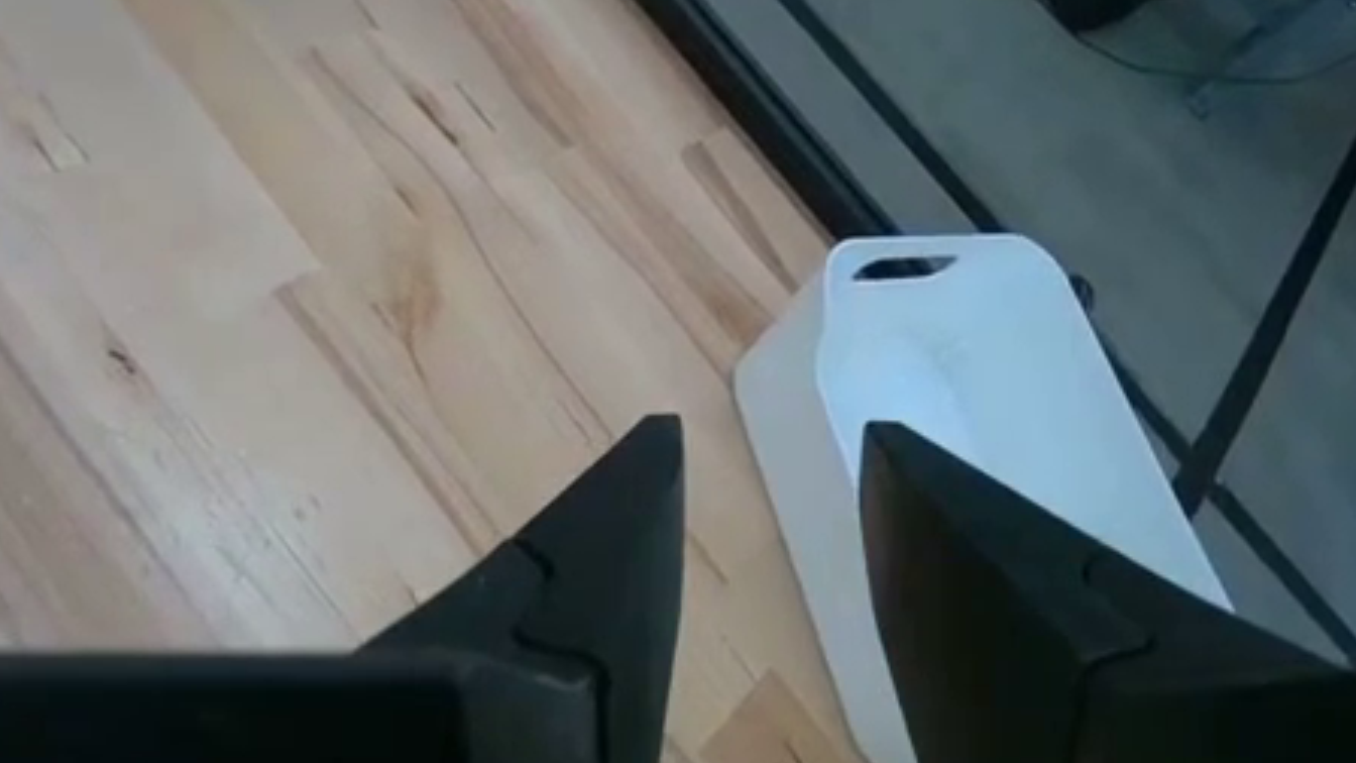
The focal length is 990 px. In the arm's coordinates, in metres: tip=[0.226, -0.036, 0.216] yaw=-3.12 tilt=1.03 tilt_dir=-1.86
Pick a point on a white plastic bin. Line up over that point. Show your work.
White plastic bin: at (961, 355)
Where the gripper would land: (345, 759)
Error right in the picture ≈ 0.238 m
Error up in the picture ≈ 0.183 m
Picture right, in the arm's axes = (cos(yaw), sin(yaw)) = (cos(-3.12), sin(-3.12)) = (-1.000, -0.022)
Picture up, in the arm's axes = (-sin(yaw), cos(yaw)) = (0.022, -1.000)
Move = error right × picture right + error up × picture up = 0.238 × (-1.000, -0.022) + 0.183 × (0.022, -1.000) = (-0.234, -0.188) m
Goal = tip + move = (0.226, -0.036) + (-0.234, -0.188) = (-0.008, -0.224) m
Length of the move = √((-0.234)² + (-0.188)²) = 0.300 m
Already lined up (within 0.02 m)? 0.300 ≥ 0.02, so no
